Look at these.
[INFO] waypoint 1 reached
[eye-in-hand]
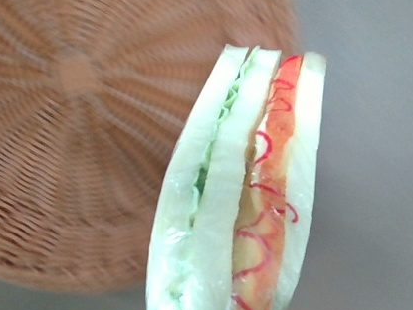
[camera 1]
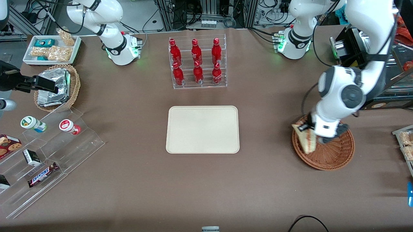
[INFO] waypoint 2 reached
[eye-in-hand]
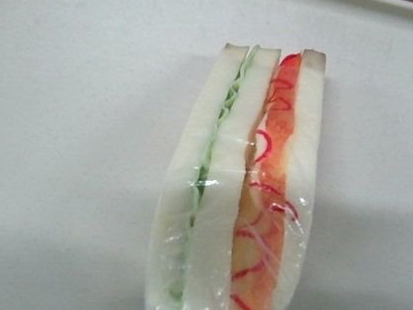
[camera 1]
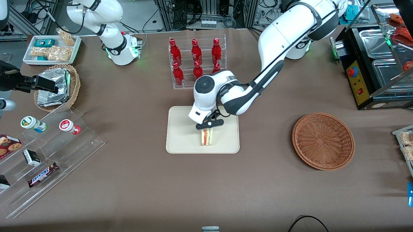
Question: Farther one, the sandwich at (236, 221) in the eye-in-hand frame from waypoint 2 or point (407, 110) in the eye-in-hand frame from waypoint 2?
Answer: point (407, 110) in the eye-in-hand frame from waypoint 2

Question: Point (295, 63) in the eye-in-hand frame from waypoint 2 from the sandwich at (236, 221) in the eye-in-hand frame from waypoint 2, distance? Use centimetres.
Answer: 7.7

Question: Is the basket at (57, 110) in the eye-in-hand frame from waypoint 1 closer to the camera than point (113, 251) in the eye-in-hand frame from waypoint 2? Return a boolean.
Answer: False

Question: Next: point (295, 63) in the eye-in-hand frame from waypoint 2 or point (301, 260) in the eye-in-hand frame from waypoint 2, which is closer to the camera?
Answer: point (301, 260) in the eye-in-hand frame from waypoint 2

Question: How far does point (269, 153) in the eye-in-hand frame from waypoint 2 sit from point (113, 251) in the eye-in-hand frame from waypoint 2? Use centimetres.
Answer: 13.2

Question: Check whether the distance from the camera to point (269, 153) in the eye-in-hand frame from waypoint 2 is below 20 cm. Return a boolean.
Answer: True

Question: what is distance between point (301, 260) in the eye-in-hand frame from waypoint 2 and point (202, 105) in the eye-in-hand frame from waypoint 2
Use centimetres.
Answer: 6.8

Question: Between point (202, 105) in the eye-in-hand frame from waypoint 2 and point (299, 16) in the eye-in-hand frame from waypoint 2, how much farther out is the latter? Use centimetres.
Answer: 5.5

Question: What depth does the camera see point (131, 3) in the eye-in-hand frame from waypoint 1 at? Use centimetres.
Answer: 27.8

